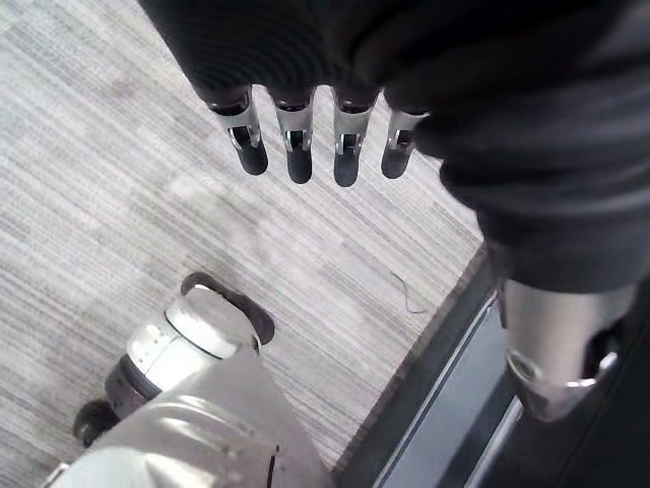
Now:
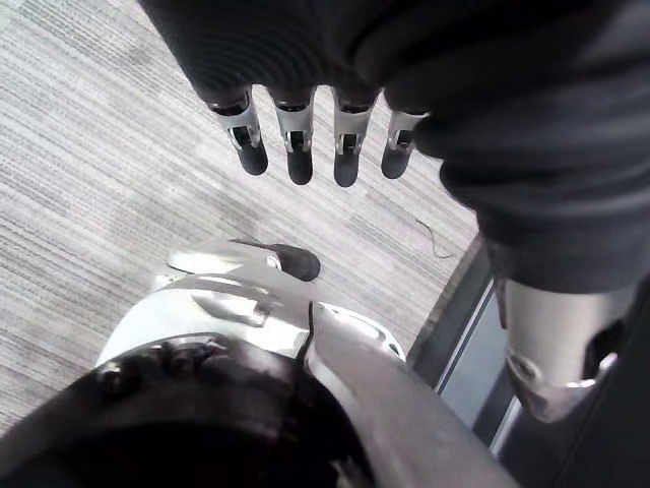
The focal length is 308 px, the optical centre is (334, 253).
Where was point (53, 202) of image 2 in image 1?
[13, 227]
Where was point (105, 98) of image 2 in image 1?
[82, 128]
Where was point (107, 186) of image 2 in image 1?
[71, 215]
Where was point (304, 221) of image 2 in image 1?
[274, 265]
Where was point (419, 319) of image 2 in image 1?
[386, 375]
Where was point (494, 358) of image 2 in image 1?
[457, 427]
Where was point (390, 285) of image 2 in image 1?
[359, 337]
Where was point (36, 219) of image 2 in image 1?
out of view
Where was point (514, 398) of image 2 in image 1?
[476, 470]
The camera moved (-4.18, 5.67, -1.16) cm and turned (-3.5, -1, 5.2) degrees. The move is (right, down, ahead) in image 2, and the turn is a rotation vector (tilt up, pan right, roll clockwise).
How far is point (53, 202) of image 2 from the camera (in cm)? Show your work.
Same point in image 1: (13, 227)
Lens distortion: small
Corrected for the turn = (13, 227) rotated by (3.5, 1, -5.2) degrees = (21, 237)
Shift in y = 237 - 202 = 35 px
Pixels from centre = 237 - 253 = -16 px
Depth = (focal length * move down - pixels from centre * move ahead) / shift = (308 * 5.67 - (-16) * (-1.16)) / 35 = (1746.36 - 18.56) / 35 = 1727.8 / 35 = 49.4 cm
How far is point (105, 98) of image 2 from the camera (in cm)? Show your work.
Same point in image 1: (82, 128)
Lens distortion: small
Corrected for the turn = (82, 128) rotated by (3.5, 1, -5.2) degrees = (74, 131)
Shift in y = 131 - 98 = 33 px
Pixels from centre = 131 - 253 = -122 px
Depth = (focal length * move down - pixels from centre * move ahead) / shift = (308 * 5.67 - (-122) * (-1.16)) / 33 = (1746.36 - 141.52) / 33 = 1604.84 / 33 = 48.6 cm
